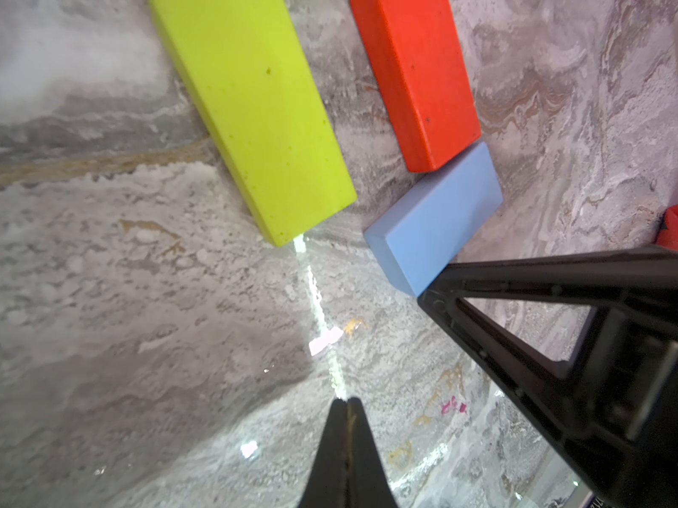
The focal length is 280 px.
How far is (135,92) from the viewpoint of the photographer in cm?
7.3

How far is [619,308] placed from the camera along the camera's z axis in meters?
0.077

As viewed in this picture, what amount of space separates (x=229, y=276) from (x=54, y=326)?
0.042 meters

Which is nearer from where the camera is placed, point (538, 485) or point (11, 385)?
point (11, 385)

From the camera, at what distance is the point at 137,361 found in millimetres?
83

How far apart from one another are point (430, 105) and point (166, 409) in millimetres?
125

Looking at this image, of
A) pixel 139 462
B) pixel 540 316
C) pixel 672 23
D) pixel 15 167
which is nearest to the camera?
pixel 15 167

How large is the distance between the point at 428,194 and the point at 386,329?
56 millimetres

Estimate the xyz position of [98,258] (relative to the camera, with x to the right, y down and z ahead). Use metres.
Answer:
(-0.062, 0.001, 0.075)

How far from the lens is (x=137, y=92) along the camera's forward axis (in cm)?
7.3

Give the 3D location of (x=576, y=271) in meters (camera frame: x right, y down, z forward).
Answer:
(0.071, 0.005, 0.083)

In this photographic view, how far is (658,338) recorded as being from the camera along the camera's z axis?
0.237 feet

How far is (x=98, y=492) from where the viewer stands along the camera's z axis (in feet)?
0.274

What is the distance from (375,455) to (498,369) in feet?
0.195

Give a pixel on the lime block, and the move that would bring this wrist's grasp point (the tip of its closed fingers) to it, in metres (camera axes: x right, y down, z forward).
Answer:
[260,114], offset (-0.023, -0.083, -0.022)

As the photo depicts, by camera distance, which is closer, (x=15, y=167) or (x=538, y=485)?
(x=15, y=167)

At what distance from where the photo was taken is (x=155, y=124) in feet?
0.250

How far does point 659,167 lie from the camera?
0.241 m
